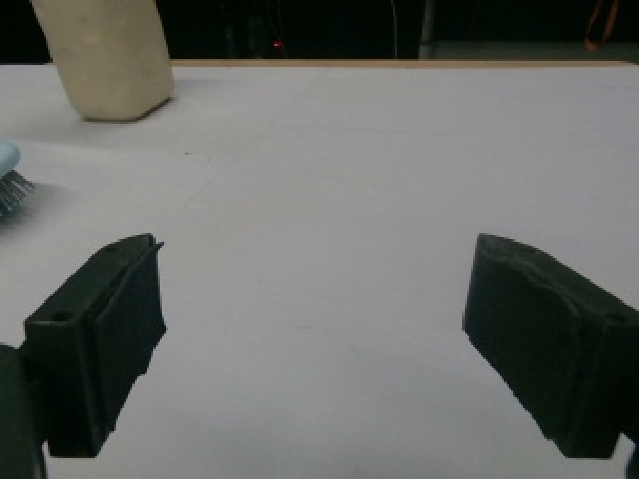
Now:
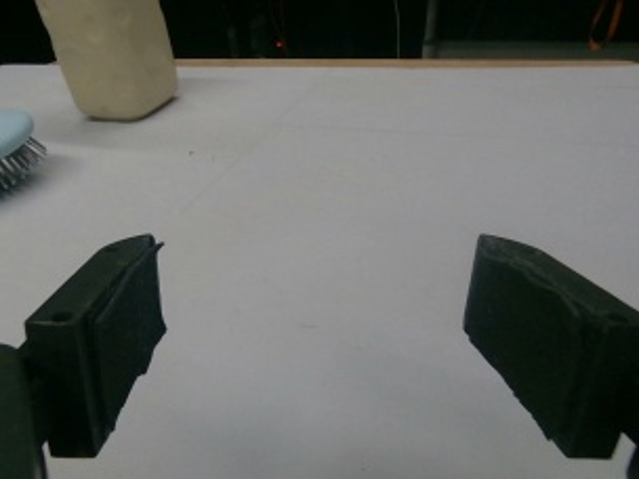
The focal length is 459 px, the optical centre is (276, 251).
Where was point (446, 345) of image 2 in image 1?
[440, 346]
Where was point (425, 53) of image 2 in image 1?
[422, 53]
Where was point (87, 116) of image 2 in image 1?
[82, 117]
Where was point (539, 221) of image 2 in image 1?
[533, 222]
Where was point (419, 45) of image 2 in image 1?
[416, 45]
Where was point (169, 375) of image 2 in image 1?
[163, 376]
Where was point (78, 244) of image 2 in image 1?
[73, 245]
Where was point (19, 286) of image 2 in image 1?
[14, 288]
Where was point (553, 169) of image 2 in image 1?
[548, 169]
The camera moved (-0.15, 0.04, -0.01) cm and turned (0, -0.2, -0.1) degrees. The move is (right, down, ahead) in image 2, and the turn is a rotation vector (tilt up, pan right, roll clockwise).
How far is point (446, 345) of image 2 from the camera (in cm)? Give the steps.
Match in image 1: (440, 346)
Lens distortion: small
Corrected for the turn = (440, 346) rotated by (0, 0.2, 0.1) degrees = (442, 346)
Parallax in x = 442 - 446 = -4 px, too small to triangulate
Depth by eye ≈ 17.3 cm
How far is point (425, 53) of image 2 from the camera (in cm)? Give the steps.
Match in image 1: (422, 53)
Lens distortion: small
Corrected for the turn = (422, 53) rotated by (0, 0.2, 0.1) degrees = (424, 53)
Parallax in x = 424 - 425 = -1 px, too small to triangulate
Depth by eye ≈ 155.3 cm
